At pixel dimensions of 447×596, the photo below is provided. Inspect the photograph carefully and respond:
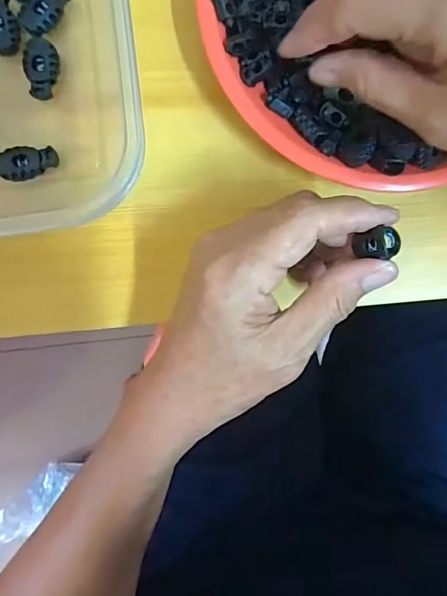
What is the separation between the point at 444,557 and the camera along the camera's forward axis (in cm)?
36.5

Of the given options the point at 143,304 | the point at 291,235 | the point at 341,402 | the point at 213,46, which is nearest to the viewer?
the point at 291,235

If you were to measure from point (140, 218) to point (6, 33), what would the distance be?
11.1cm

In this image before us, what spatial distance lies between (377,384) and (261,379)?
238 mm

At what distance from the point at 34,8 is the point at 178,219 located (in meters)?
0.127

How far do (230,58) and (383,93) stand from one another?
0.086 meters

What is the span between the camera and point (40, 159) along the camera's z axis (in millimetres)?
239

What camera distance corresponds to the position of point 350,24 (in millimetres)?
161

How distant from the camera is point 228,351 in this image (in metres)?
0.203

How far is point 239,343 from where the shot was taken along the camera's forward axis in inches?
7.91

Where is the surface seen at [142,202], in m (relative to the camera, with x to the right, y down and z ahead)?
(-0.043, -0.052, 0.254)

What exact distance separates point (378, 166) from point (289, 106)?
0.182ft

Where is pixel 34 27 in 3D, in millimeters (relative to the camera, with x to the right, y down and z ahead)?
(-94, -137, 233)

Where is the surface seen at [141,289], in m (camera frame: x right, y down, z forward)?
(-0.043, -0.006, 0.261)

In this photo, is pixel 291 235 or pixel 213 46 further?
pixel 213 46

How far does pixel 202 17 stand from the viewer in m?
0.220

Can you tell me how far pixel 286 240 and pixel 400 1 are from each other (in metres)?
0.095

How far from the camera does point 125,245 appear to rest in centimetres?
25.7

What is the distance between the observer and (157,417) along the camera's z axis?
0.230 meters

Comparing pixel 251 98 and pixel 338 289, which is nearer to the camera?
pixel 338 289

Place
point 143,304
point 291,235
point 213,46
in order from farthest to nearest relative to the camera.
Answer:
1. point 143,304
2. point 213,46
3. point 291,235

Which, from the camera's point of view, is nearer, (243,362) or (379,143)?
(243,362)

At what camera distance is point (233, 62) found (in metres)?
0.227
